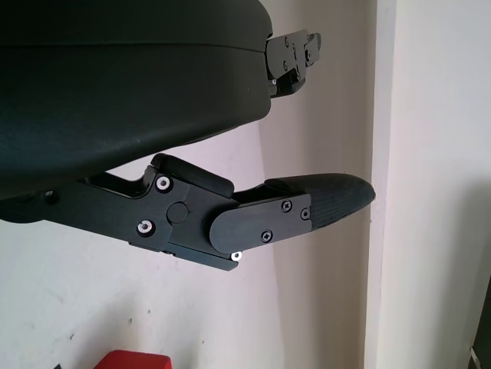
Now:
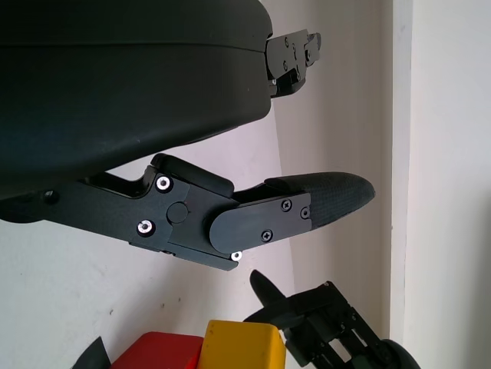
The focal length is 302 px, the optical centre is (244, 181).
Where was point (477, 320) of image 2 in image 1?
[449, 320]
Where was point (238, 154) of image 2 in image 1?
[217, 159]
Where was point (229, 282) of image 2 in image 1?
[204, 289]
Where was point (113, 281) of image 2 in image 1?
[75, 306]
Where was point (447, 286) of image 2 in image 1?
[423, 288]
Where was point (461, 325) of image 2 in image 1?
[434, 324]
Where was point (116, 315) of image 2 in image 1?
[77, 339]
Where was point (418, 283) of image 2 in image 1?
[395, 285]
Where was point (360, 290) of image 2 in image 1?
[339, 289]
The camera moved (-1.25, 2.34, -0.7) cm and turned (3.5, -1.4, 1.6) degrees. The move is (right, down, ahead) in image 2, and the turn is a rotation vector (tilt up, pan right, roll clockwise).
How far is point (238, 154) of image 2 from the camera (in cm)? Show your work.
In image 1: (217, 159)
Lens distortion: small
Without the rotation = (217, 159) rotated by (-3.5, 1.4, -1.6) degrees = (224, 178)
Parallax in y = 178 - 154 = 24 px
Pixels from centre = 178 - 181 = -3 px
Depth = (focal length × move down - pixels from centre × move ahead) / parallax = (302 × 2.34 - (-3) × (-0.7)) / 24 = (706.68 - 2.1) / 24 = 704.58 / 24 = 29.4 cm
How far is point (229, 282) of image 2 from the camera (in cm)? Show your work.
In image 1: (204, 289)
Lens distortion: small
Without the rotation = (204, 289) rotated by (-3.5, 1.4, -1.6) degrees = (214, 311)
Parallax in y = 311 - 282 = 29 px
Pixels from centre = 311 - 181 = 130 px
Depth = (focal length × move down - pixels from centre × move ahead) / parallax = (302 × 2.34 - 130 × (-0.7)) / 29 = (706.68 - (-91)) / 29 = 797.68 / 29 = 27.5 cm
